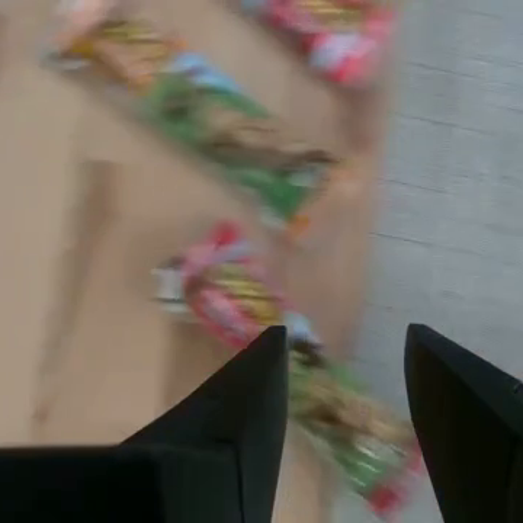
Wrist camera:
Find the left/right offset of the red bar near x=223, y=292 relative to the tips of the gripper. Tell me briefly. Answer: Should be 4.4cm to the left.
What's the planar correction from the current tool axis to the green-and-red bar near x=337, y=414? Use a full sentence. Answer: It's 0.4cm to the right and 6.9cm down in the gripper's frame.
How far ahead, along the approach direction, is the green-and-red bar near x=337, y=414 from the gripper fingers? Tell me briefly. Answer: 6.0cm forward.
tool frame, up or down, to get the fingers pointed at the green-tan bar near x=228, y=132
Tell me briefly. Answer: Move up.
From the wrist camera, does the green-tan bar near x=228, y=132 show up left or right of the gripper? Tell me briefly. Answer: The answer is left.
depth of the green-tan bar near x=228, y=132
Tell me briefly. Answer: Roughly 19.0cm.
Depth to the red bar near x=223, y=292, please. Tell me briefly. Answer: The depth is 20.2cm.
